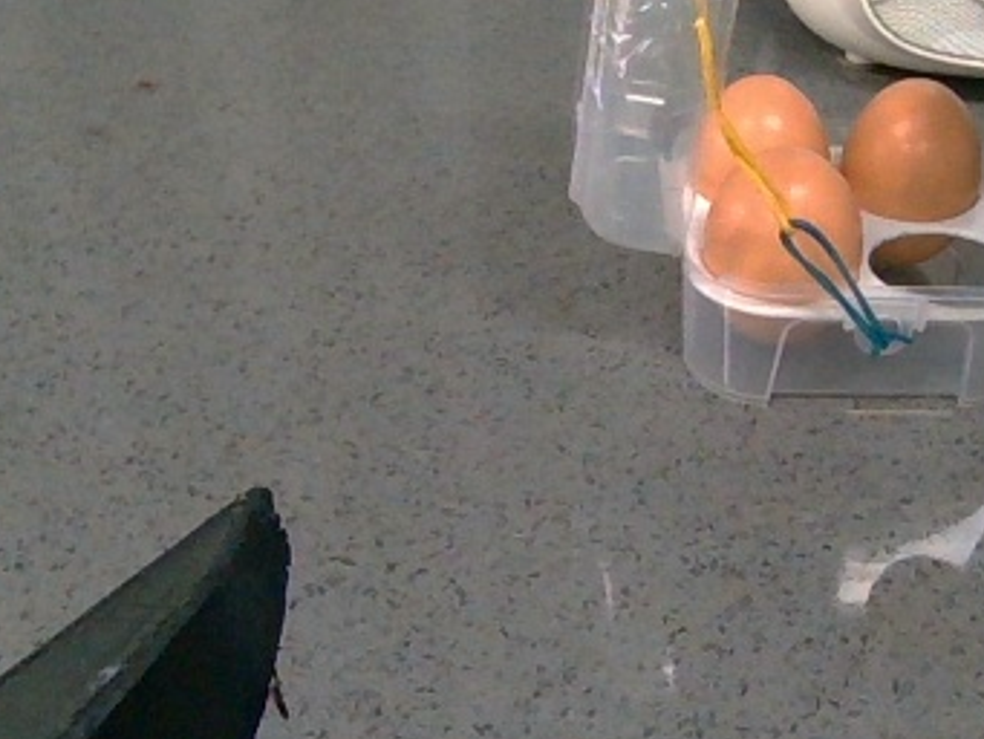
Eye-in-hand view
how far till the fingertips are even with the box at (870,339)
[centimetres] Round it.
17 cm.
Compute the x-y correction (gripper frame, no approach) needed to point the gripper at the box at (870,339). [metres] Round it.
Right 0.05 m and down 0.09 m.
